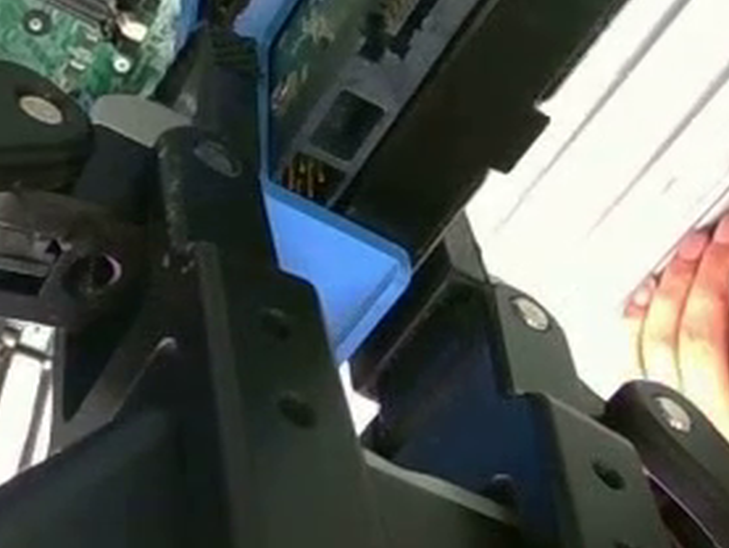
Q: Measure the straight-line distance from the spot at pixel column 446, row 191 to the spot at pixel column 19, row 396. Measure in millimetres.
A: About 417 millimeters, straight-line.
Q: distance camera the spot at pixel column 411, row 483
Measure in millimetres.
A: Somewhere near 92 millimeters.
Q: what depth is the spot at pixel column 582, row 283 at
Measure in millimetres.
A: I'd estimate 543 millimeters.
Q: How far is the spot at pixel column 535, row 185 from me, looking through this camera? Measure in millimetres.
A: 505 millimeters or so.
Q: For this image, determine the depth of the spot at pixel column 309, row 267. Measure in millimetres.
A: The depth is 122 millimeters.
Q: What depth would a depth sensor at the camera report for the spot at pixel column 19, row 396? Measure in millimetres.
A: Estimated at 499 millimeters.
